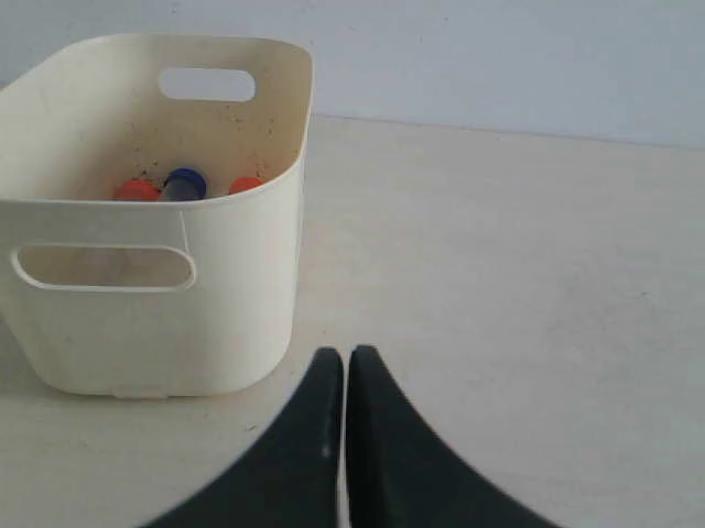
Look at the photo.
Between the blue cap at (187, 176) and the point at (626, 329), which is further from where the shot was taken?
The blue cap at (187, 176)

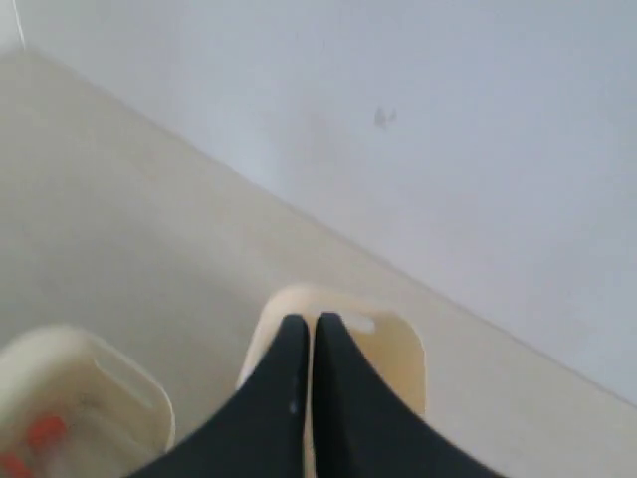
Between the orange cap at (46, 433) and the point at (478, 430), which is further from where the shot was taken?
The point at (478, 430)

